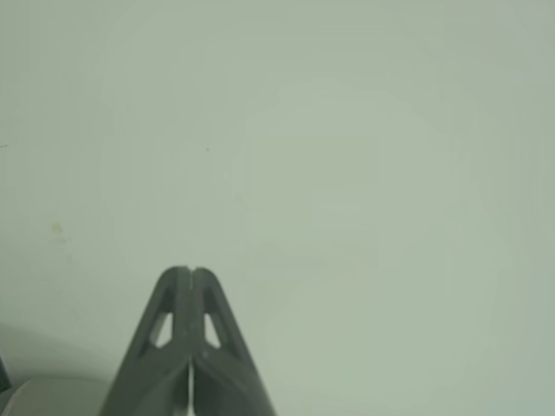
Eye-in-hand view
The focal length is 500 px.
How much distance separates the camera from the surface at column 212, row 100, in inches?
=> I'd estimate 23.5in.
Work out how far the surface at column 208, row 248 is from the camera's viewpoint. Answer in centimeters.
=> Close to 67.6cm.
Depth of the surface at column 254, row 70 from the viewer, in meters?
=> Depth: 0.590m.
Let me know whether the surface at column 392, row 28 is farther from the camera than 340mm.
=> yes
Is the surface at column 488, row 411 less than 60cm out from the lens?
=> no
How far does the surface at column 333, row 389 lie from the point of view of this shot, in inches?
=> Estimated at 31.3in.
